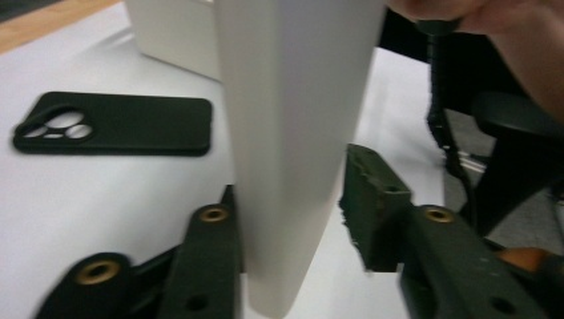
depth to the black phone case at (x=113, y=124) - 10.5 inches.
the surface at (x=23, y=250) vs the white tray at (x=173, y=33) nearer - The surface at (x=23, y=250).
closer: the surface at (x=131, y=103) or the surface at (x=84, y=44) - The surface at (x=131, y=103).
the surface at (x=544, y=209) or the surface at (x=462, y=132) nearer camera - The surface at (x=544, y=209).
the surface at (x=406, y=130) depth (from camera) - 13.7 inches.
